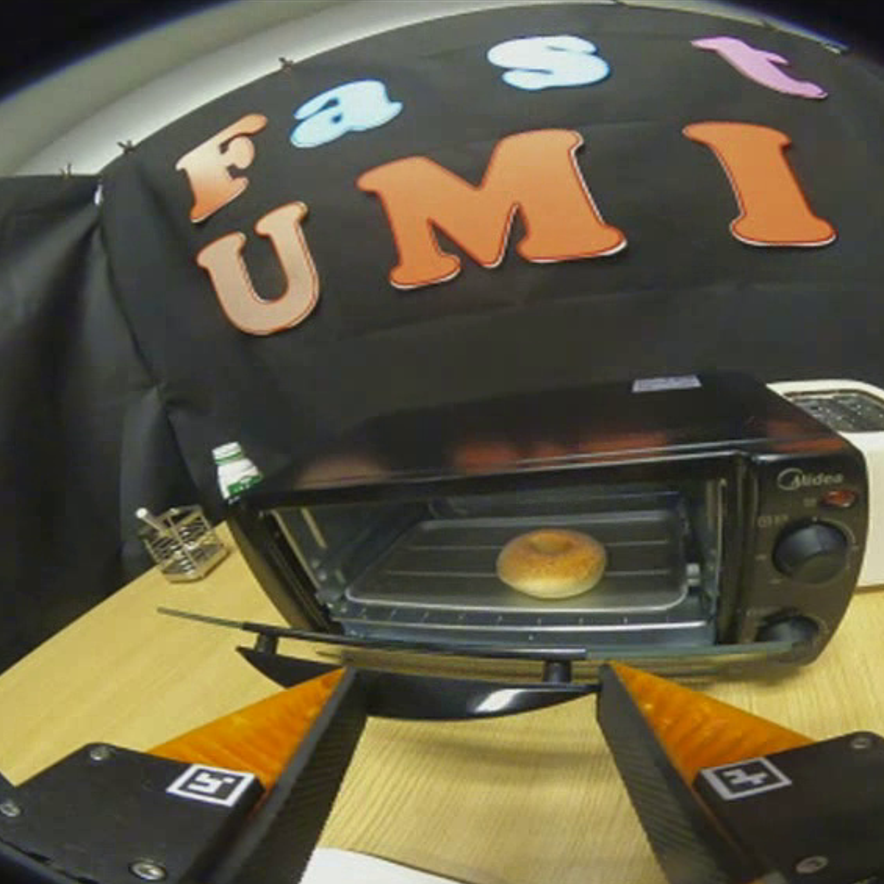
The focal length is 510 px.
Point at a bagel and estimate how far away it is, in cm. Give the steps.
Pixel: (553, 559)
Edges: (496, 564), (606, 564)
Size in pixels = 606 - 496 = 110 px
Real size ≈ 8.3 cm
Distance from the camera = focal length · real size / size in pixels = 510 · 8.3 / 110 = 38.5 cm
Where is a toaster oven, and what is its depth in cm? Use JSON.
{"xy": [692, 473], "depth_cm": 24.2}
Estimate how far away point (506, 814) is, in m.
0.255
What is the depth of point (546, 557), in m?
0.377
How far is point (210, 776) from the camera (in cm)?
7.3
